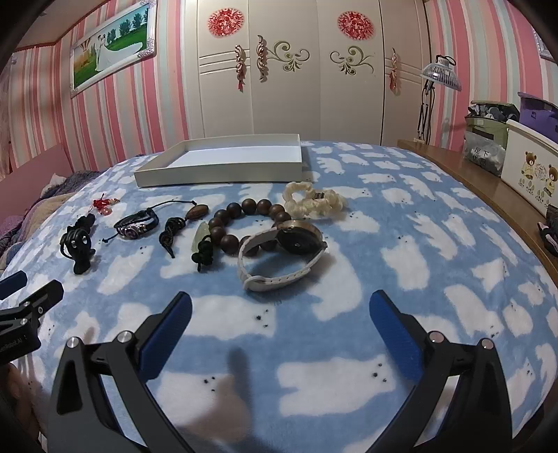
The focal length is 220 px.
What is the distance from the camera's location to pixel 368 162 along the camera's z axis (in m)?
0.426

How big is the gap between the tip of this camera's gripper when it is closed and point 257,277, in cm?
3.0

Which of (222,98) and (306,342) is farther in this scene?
(222,98)

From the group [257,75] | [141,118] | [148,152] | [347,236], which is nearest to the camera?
[347,236]

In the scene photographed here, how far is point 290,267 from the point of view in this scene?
0.633 ft

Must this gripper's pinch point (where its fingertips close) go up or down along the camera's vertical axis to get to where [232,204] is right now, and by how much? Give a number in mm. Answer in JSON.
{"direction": "up", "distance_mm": 66}

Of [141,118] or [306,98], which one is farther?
[141,118]

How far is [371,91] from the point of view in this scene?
102.0 cm

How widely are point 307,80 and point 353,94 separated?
0.954 ft

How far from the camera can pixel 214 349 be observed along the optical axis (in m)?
0.125

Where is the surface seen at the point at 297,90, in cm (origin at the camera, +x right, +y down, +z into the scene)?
(10.5, -80.1, 105.3)

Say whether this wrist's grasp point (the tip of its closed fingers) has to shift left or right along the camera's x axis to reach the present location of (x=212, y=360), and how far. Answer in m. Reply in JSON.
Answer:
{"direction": "left", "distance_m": 0.045}

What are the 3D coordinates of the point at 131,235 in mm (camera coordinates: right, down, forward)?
(-189, 9, 227)

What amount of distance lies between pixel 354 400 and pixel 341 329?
55 millimetres

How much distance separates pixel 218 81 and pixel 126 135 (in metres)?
1.386

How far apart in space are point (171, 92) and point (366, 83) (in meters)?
1.614

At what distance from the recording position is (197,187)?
0.341 metres

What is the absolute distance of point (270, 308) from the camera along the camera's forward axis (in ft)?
0.510

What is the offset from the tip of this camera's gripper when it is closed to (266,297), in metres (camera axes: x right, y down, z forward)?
(-0.012, 0.018, 0.035)

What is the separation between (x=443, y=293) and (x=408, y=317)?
0.405ft

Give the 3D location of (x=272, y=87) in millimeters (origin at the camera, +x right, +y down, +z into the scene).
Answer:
(-38, -809, 1041)

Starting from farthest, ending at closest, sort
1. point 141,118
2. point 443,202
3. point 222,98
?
point 141,118, point 222,98, point 443,202

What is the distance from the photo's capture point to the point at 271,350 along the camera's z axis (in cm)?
12.6

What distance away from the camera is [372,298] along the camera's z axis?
106mm

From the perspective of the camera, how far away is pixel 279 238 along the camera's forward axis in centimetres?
19.2

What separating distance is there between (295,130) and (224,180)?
101.0cm

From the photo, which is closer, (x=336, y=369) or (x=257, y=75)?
(x=336, y=369)
